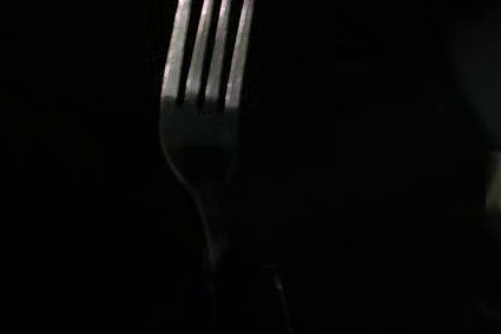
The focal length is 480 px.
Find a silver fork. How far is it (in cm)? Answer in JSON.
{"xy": [198, 118], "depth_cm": 11.2}
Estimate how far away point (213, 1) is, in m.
0.123
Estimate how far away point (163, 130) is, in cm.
11.2
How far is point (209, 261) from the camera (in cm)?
9.9
